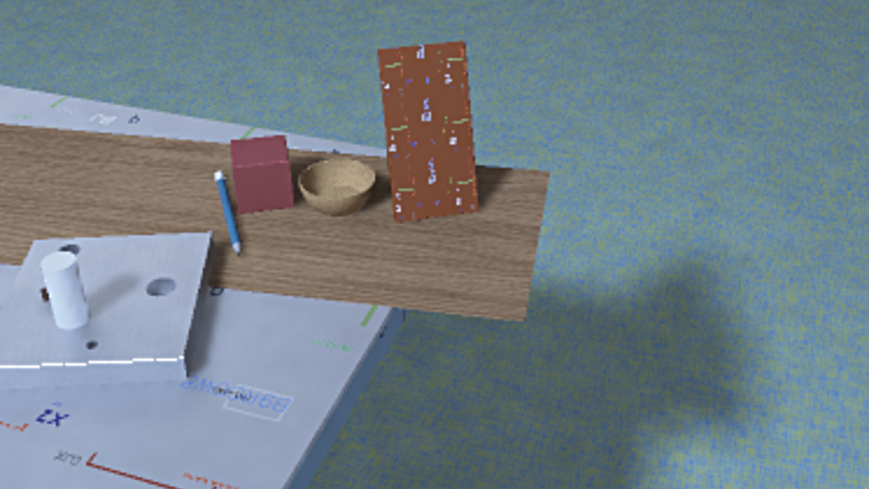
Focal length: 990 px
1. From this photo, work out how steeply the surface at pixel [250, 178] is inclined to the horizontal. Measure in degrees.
88
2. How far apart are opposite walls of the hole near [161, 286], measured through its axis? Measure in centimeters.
2
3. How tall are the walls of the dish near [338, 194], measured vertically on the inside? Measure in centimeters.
2
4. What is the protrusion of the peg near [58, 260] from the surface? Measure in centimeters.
5
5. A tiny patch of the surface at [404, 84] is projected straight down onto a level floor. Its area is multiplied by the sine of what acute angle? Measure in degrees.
21
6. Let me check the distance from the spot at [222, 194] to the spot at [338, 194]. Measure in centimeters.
10
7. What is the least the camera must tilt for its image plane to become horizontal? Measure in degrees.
55
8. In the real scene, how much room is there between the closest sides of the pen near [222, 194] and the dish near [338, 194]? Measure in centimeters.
6
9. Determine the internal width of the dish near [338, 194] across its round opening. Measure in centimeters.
6
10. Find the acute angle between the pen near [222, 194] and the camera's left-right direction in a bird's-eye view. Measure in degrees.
73
